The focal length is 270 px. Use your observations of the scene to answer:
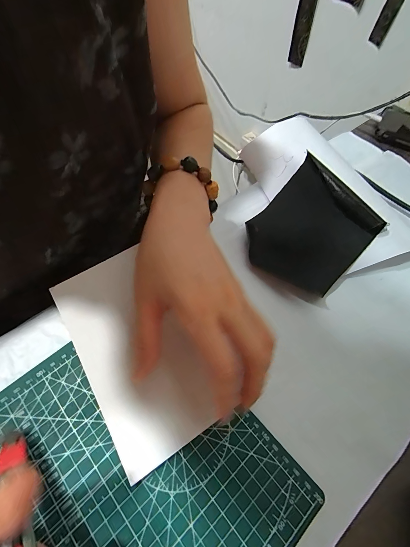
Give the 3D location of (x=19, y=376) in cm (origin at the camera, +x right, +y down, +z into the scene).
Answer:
(-15.4, 8.5, 22.1)

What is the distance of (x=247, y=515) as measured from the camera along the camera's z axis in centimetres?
18.1

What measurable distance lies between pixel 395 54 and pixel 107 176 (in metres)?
0.573

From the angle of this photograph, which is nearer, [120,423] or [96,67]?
[96,67]

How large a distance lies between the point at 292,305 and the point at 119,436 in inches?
7.41

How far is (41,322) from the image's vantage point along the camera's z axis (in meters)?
0.246

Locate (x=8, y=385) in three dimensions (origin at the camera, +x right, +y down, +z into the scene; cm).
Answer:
(-16.1, 9.1, 21.6)

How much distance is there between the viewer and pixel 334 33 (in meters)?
0.517

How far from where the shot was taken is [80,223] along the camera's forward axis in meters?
0.253

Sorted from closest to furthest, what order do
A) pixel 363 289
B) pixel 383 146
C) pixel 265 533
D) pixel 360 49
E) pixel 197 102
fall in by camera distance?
pixel 265 533
pixel 363 289
pixel 197 102
pixel 383 146
pixel 360 49

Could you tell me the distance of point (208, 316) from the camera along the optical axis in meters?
0.173

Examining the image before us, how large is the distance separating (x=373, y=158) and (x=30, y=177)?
17.29 inches

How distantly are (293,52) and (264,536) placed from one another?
792 millimetres

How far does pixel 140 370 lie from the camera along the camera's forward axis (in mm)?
200

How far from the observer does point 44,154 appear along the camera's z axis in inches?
7.49

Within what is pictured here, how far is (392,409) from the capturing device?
0.703 feet

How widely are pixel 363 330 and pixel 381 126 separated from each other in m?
0.358

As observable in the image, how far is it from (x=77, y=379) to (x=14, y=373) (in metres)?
0.054

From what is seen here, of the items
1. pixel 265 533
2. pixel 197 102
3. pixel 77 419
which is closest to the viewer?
pixel 265 533

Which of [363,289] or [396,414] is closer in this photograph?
[396,414]

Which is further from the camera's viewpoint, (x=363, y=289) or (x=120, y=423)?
(x=363, y=289)

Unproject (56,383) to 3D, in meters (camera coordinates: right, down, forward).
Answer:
(-0.122, 0.090, 0.218)

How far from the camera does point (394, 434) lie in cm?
20.8
